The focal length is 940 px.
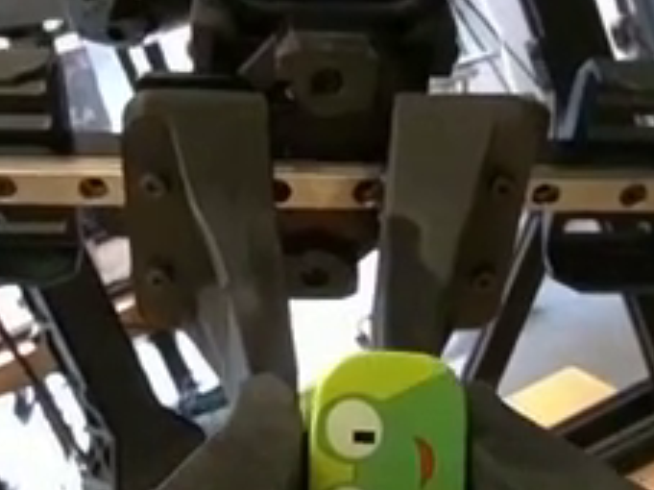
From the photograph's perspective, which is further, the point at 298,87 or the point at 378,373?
the point at 298,87

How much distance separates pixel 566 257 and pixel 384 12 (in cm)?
7.4

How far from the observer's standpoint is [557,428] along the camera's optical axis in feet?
2.270

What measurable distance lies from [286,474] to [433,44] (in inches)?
5.81

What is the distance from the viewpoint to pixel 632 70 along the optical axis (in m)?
0.205

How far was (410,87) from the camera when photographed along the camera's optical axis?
21.1 cm

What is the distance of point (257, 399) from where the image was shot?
0.100 meters

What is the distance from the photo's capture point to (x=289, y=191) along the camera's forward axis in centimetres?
20.9

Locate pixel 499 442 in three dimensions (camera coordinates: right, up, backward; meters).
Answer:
(0.016, -0.019, -0.088)

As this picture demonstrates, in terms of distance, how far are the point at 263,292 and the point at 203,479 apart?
0.297 feet

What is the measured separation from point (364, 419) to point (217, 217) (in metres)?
0.093

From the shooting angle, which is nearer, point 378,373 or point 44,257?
point 378,373

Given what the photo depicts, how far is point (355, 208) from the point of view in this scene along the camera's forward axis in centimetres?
21.5

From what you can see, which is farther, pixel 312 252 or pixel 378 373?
pixel 312 252

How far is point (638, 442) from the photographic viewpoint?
2.111 feet

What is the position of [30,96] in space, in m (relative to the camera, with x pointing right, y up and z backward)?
(-0.063, 0.031, -0.195)

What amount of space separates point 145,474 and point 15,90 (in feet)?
1.314

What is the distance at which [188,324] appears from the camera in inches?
8.09

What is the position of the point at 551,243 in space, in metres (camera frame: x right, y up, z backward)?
(0.054, 0.000, -0.229)

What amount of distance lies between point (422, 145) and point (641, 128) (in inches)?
2.19

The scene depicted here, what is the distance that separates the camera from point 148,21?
0.299 meters
